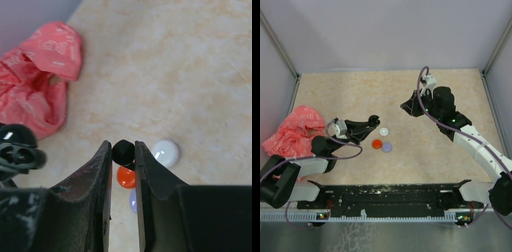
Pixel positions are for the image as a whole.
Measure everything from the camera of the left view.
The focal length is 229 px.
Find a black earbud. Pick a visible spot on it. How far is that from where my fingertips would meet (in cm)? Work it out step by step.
Where the fingertips would meet: pixel (126, 145), depth: about 14.9 cm
Black earbud: pixel (123, 155), depth: about 14.4 cm
Forward = object depth - fingertip depth = 14.4 - 14.9 = -0.5 cm
Right of the fingertips: about -0.2 cm
Down from the fingertips: about 0.6 cm
Total distance = sqrt(forward^2 + right^2 + down^2) = sqrt((-0.5)^2 + (-0.2)^2 + 0.6^2) = 0.8 cm
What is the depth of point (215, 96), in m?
0.409
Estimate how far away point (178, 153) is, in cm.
39.0
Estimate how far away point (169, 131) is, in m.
0.423
